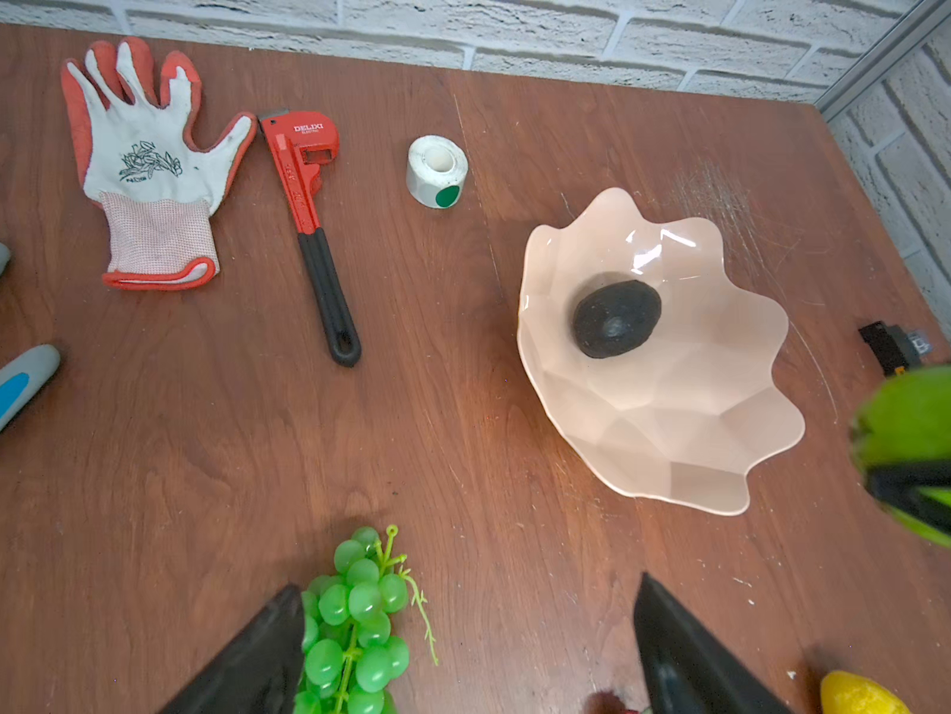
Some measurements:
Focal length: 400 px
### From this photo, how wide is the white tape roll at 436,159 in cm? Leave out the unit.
5.2

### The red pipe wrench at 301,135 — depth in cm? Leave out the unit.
34.6

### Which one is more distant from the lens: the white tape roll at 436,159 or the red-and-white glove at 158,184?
white tape roll

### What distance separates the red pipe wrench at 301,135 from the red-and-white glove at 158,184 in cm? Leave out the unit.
11.5

